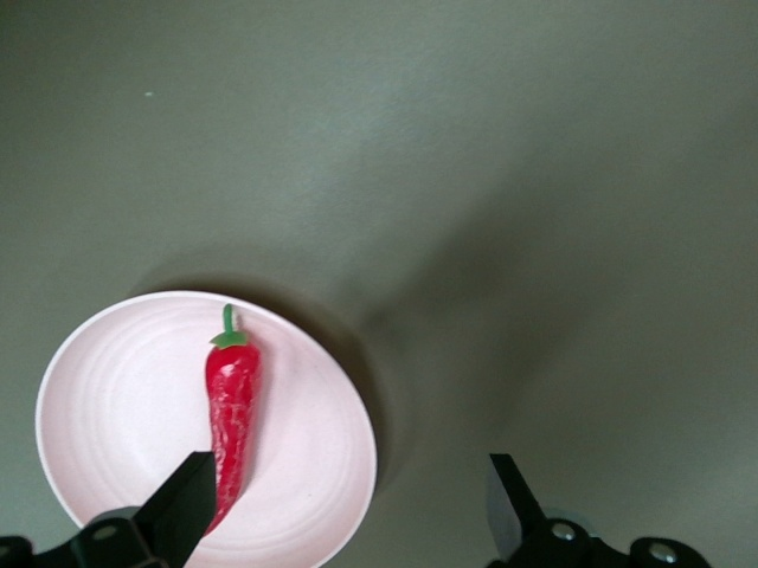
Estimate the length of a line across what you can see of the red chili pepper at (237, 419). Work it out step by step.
True size: about 2.4 cm
Edges: (210, 419), (255, 419)
Size in the image = 255 - 210 = 45 px
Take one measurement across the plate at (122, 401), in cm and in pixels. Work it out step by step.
True size: about 19.0 cm
Edges: (37, 429), (371, 429)
Size in the image = 371 - 37 = 334 px
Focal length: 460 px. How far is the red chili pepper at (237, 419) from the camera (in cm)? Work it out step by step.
Depth = focal length * true size / size in the image = 460 * 2.4 / 45 = 24.5 cm
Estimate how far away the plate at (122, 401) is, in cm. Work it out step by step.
Depth = focal length * true size / size in the image = 460 * 19.0 / 334 = 26.2 cm
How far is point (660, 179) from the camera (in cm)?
23.4
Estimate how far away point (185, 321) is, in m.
0.259
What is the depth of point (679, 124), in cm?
22.7
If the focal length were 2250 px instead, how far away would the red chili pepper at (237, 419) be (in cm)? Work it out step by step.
Depth = focal length * true size / size in the image = 2250 * 2.4 / 45 = 120.0 cm
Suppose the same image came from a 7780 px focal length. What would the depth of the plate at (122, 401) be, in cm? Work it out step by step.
Depth = focal length * true size / size in the image = 7780 * 19.0 / 334 = 442.6 cm
